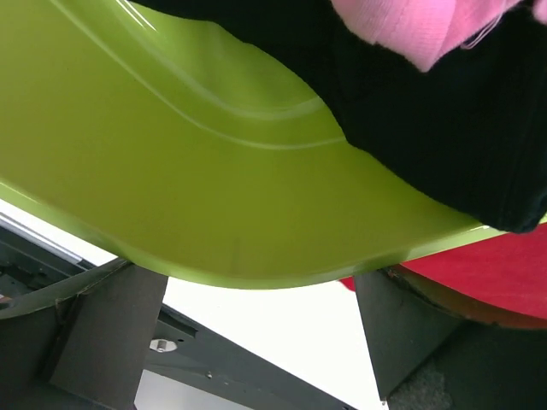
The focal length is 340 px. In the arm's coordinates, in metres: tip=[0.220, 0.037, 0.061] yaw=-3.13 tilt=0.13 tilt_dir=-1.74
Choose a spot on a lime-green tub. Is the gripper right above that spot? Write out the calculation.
Lime-green tub: at (214, 171)
Where the gripper would land: (262, 172)
Offset right in the image ≈ -0.018 m
Offset up in the image ≈ 0.035 m
Image right, in the arm's axes = (cos(yaw), sin(yaw)) = (cos(-3.13), sin(-3.13)) = (-1.000, -0.012)
Image up, in the arm's axes = (-sin(yaw), cos(yaw)) = (0.012, -1.000)
Move = offset right × image right + offset up × image up = -0.018 × (-1.000, -0.012) + 0.035 × (0.012, -1.000) = (0.018, -0.035) m
Target = tip + move = (0.220, 0.037) + (0.018, -0.035) = (0.238, 0.002) m
Distance to move = √(0.018² + (-0.035)²) = 0.039 m
Lined up (within 0.02 m)? 0.039 ≥ 0.02, so no
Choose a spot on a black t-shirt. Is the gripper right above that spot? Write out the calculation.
Black t-shirt: at (444, 128)
Where the gripper would land: (262, 172)
Offset right in the image ≈ 0.054 m
Offset up in the image ≈ 0.067 m
Image right, in the arm's axes = (cos(yaw), sin(yaw)) = (cos(-3.13), sin(-3.13)) = (-1.000, -0.012)
Image up, in the arm's axes = (-sin(yaw), cos(yaw)) = (0.012, -1.000)
Move = offset right × image right + offset up × image up = 0.054 × (-1.000, -0.012) + 0.067 × (0.012, -1.000) = (-0.053, -0.068) m
Target = tip + move = (0.220, 0.037) + (-0.053, -0.068) = (0.167, -0.031) m
Distance to move = √((-0.053)² + (-0.068)²) = 0.086 m
Lined up (within 0.02 m)? 0.086 ≥ 0.02, so no
